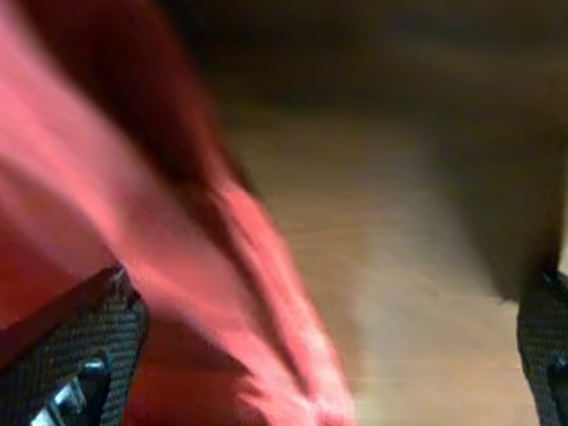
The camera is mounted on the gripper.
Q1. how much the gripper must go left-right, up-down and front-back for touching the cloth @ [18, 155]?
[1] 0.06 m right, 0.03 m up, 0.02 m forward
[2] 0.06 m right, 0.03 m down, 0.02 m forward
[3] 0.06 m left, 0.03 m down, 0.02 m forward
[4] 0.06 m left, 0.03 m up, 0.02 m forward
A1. 4

